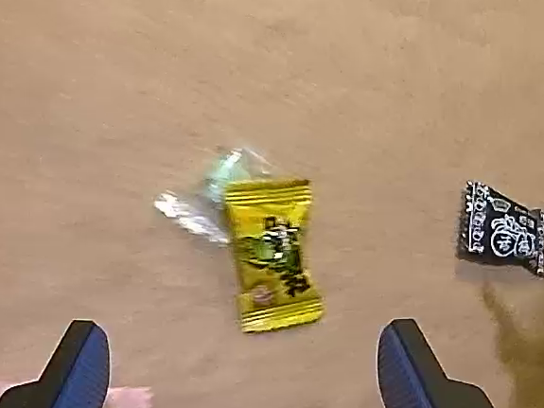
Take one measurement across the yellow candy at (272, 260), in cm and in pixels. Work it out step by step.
Real size ≈ 4.9 cm
Edges: (263, 176), (280, 330)
Apparent size = √((280 − 263)² + (330 − 176)²) = 155 px
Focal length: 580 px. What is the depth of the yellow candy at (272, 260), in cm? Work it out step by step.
Depth = focal length × real size ÷ apparent size = 580 × 4.9 ÷ 155 = 18.3 cm
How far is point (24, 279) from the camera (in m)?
0.166
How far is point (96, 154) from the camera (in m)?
0.184
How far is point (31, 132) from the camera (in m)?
0.181
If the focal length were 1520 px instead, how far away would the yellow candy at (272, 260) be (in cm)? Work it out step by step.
Depth = focal length × real size ÷ apparent size = 1520 × 4.9 ÷ 155 = 48.1 cm
